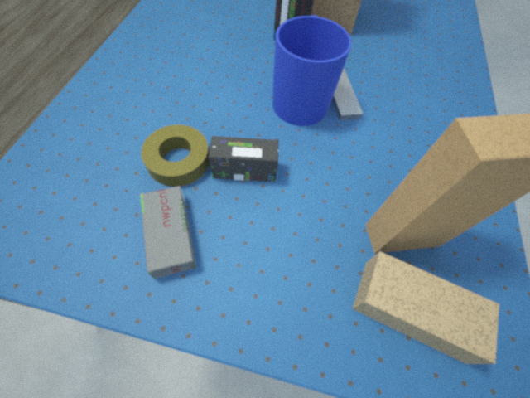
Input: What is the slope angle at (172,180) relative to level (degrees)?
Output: 89
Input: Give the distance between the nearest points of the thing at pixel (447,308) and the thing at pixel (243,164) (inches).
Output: 5
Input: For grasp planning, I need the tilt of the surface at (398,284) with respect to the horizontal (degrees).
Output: 0
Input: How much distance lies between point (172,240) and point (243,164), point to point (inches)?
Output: 4
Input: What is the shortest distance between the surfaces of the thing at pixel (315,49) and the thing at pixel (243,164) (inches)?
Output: 2
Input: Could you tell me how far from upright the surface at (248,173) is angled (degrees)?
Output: 0
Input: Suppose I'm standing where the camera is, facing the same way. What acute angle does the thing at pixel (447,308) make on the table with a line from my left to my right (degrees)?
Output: 25
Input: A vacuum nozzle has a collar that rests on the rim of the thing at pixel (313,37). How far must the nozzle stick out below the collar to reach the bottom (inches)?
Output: 3
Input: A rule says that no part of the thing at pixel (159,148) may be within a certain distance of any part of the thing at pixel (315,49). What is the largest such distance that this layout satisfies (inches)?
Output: 4
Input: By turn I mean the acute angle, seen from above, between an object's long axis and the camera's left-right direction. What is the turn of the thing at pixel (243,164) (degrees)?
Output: 2
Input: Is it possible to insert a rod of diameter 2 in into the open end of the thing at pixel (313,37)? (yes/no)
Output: yes
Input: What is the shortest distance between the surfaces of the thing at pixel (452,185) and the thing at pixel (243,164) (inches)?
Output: 4
